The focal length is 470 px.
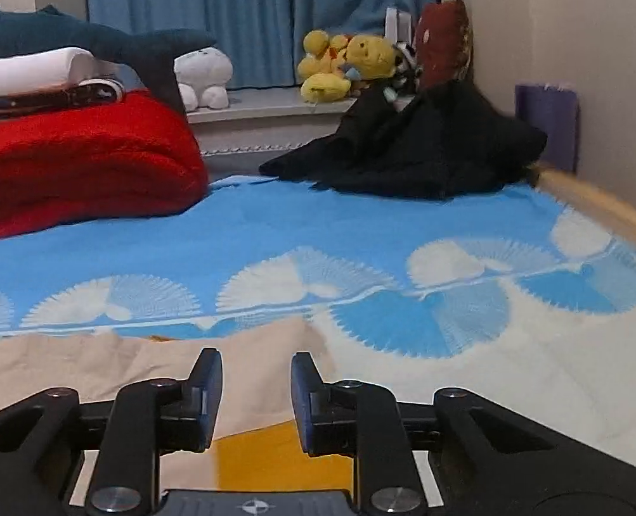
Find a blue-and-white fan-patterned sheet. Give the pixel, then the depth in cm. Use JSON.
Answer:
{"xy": [325, 244], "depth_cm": 85.5}

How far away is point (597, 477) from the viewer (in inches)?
2.30

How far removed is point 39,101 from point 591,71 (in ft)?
5.306

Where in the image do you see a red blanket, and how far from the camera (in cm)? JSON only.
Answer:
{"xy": [84, 162], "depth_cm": 90.7}

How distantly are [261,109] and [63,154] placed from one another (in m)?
0.745

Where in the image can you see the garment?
(8,390)

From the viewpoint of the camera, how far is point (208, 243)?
87.6 cm

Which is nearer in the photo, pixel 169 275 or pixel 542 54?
pixel 169 275

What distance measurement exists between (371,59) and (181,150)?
874mm

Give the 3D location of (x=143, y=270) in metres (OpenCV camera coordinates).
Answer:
(-0.303, 0.022, 0.791)

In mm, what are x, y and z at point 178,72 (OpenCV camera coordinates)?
(-449, -616, 1438)

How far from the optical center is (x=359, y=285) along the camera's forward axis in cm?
71.9

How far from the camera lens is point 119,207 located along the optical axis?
988 millimetres

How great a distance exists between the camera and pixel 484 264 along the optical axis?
30.21 inches

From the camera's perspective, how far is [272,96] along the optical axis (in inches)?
69.35

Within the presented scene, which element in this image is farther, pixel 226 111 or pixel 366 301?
pixel 226 111

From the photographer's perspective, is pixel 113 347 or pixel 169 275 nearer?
pixel 113 347

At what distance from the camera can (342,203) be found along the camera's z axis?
1.060 metres

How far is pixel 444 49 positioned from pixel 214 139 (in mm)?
860

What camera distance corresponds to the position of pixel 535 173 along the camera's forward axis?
1.105 m
